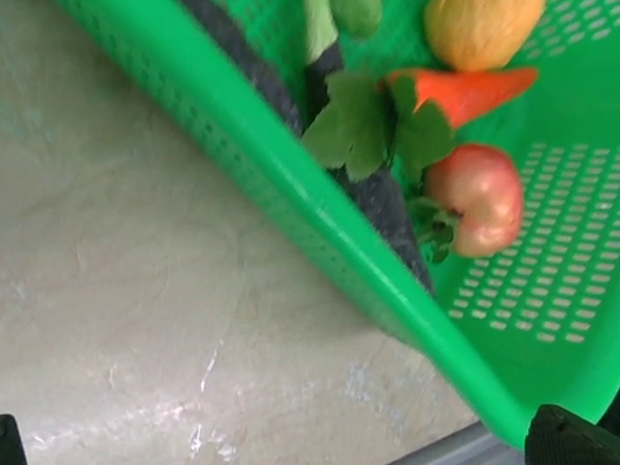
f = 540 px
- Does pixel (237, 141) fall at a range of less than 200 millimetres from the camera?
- Yes.
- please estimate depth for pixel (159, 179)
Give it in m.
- 0.217 metres.
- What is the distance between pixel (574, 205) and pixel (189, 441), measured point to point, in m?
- 0.244 metres.
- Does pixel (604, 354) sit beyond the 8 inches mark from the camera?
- Yes.
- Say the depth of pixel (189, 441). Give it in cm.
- 22.5 centimetres.
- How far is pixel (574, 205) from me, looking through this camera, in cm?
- 31.5 centimetres.
